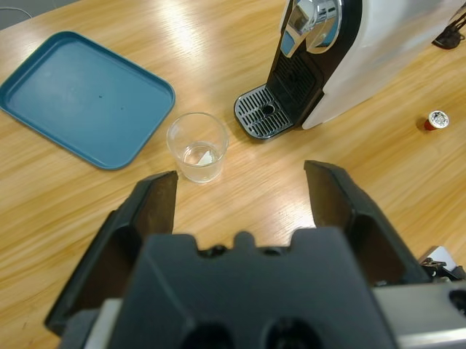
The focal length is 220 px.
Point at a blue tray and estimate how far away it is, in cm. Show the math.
Position in the image: (76, 92)
Opposite edges: (24, 62), (151, 135)
Span in pixels = sqrt((151 - 24)^2 + (135 - 62)^2) = 146 px
True span: about 23.8 cm
Distance from the camera = focal length * true span / span in pixels = 220 * 23.8 / 146 = 35.9 cm
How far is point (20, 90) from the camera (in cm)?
32.6
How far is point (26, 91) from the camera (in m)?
0.33
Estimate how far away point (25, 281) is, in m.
0.27
